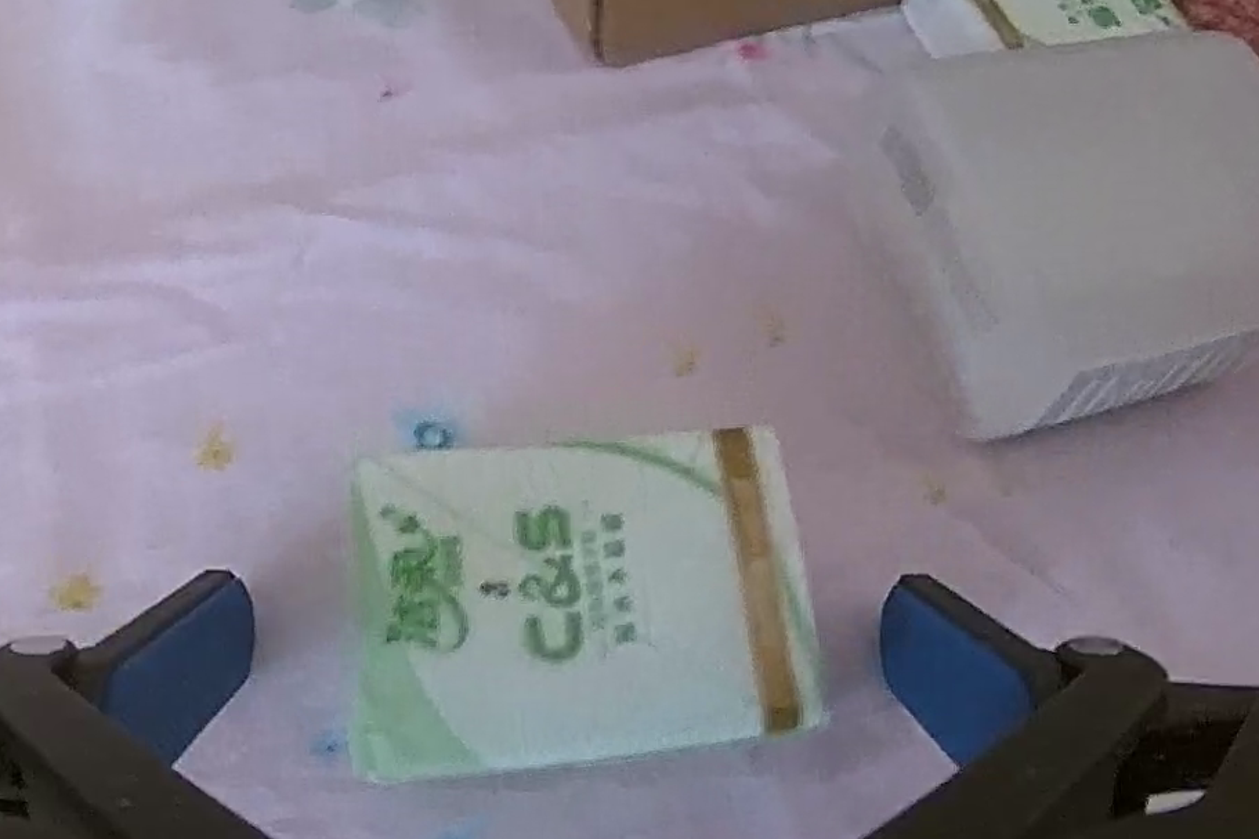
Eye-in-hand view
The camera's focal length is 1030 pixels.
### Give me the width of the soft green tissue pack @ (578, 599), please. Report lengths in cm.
6.1 cm

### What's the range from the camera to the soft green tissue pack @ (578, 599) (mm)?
136 mm

